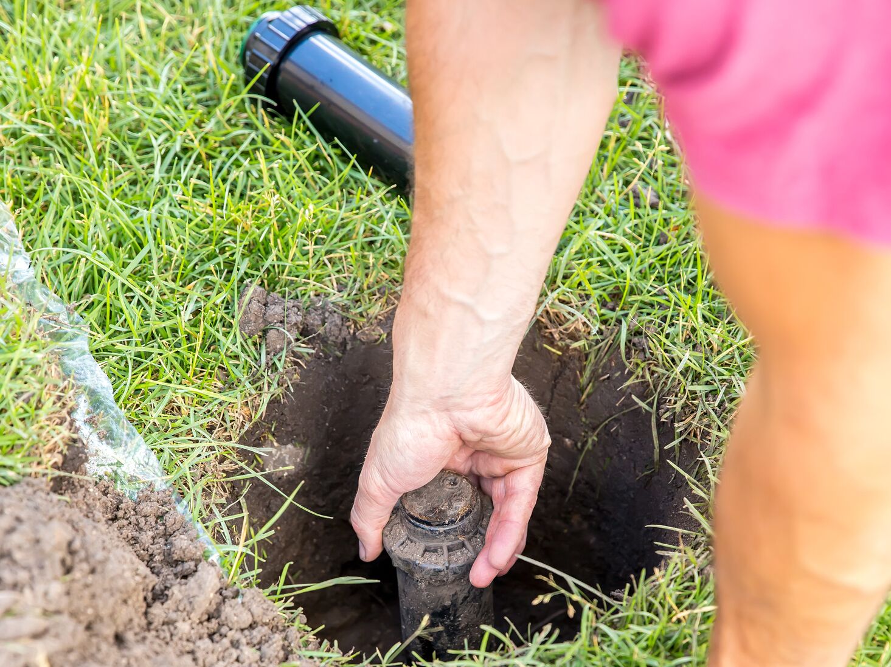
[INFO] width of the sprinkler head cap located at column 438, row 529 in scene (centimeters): 6
